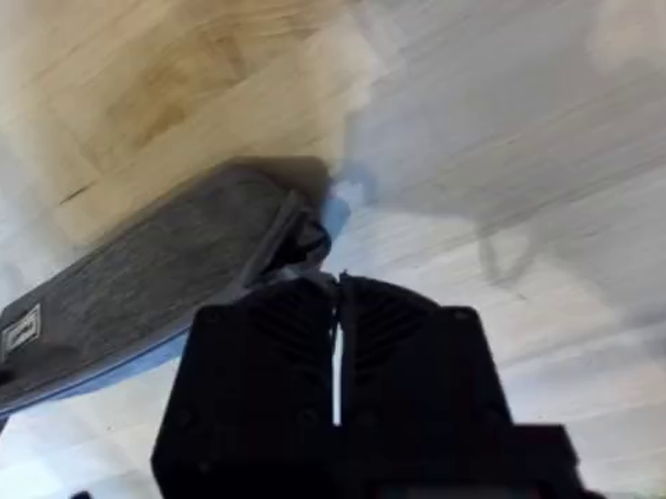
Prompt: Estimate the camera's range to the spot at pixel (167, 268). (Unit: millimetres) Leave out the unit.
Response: 269

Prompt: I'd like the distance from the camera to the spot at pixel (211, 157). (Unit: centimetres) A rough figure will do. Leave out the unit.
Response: 30

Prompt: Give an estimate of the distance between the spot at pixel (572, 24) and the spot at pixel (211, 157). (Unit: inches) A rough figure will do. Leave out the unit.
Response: 8

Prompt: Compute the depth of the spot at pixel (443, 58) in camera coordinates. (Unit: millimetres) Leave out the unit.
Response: 248

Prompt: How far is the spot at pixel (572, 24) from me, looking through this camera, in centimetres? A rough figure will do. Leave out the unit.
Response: 23

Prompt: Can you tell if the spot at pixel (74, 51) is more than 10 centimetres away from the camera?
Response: yes

